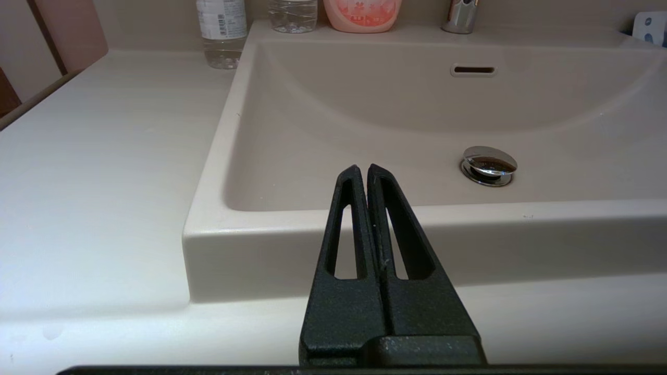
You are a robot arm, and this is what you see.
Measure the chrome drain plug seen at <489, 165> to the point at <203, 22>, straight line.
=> The distance is about 0.407 m.
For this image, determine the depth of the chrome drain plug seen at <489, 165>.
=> Approximately 0.414 m.
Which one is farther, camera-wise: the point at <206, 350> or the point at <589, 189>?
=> The more distant is the point at <589, 189>.
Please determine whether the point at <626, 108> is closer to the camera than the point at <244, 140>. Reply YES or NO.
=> NO.
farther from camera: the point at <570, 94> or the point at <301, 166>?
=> I think the point at <570, 94>.
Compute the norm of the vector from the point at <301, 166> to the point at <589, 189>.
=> About 0.325 m, straight-line.
